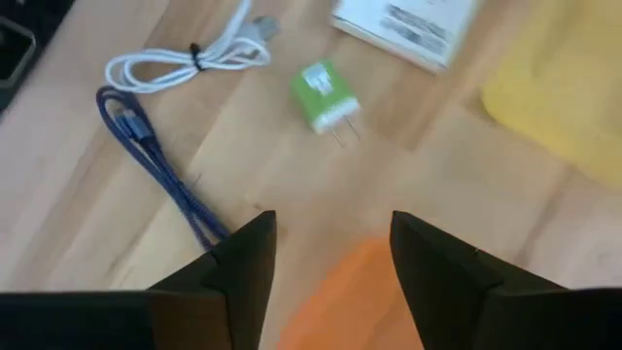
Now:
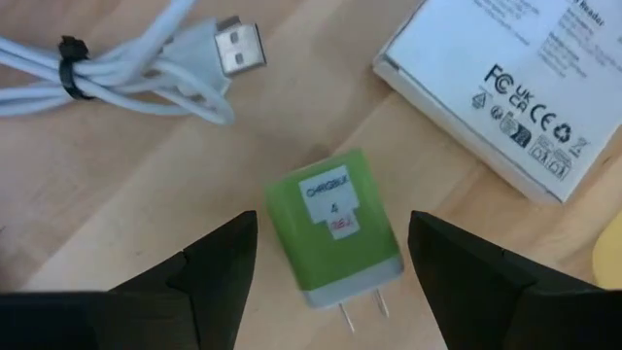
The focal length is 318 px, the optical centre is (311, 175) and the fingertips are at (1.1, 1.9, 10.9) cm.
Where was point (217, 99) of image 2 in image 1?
[262, 53]
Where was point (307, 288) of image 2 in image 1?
[309, 122]
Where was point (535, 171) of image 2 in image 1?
[426, 54]
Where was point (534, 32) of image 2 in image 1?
out of view
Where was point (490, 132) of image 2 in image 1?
[398, 40]
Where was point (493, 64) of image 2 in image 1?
[390, 5]
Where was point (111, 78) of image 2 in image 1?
[214, 55]
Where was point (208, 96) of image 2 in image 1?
[258, 52]
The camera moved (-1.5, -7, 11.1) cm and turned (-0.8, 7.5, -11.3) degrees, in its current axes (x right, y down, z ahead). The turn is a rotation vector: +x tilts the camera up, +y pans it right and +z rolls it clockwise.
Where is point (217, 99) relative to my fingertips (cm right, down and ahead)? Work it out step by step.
In image 1: (262, 53)
Lens distortion: small
Without the rotation = (262, 53) rotated by (0.8, -7.5, 11.3) degrees = (245, 33)
Shift in y = 33 - 99 = -66 px
Pixels from centre = 33 - 175 = -142 px
Depth = (focal length × move down - pixels from centre × move ahead) / shift = (318 × (-7) - (-142) × 11.1) / (-66) = (-2226 - (-1576.2)) / (-66) = -649.8 / (-66) = 9.8 cm
Right of the camera = (x - centre x) × depth / focal length = (217 - 311) × 9.8 / 318 = -2.9 cm
Down from the camera = (y - centre y) × depth / focal length = (99 - 175) × 9.8 / 318 = -2.3 cm
Offset = (right, down, depth) - fingertips = (-2.9, -2.3, 9.8) - (1.1, 1.9, 10.9) = (-4.0, -4.2, -1.1) cm
Would the fingertips close on that exact spot? no
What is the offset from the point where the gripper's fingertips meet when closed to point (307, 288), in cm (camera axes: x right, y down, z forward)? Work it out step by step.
In image 1: (309, 122)
Lens distortion: small
Without the rotation = (309, 122) rotated by (0.8, -7.5, 11.3) degrees = (278, 114)
Shift in y = 114 - 288 = -174 px
Pixels from centre = 114 - 175 = -61 px
Depth = (focal length × move down - pixels from centre × move ahead) / shift = (318 × (-7) - (-61) × 11.1) / (-174) = (-2226 - (-677.1)) / (-174) = -1548.9 / (-174) = 8.9 cm
Right of the camera = (x - centre x) × depth / focal length = (307 - 311) × 8.9 / 318 = -0.1 cm
Down from the camera = (y - centre y) × depth / focal length = (288 - 175) × 8.9 / 318 = 3.2 cm
Offset = (right, down, depth) - fingertips = (-0.1, 3.2, 8.9) - (1.1, 1.9, 10.9) = (-1.2, 1.3, -2.0) cm
Would the fingertips close on that exact spot? yes
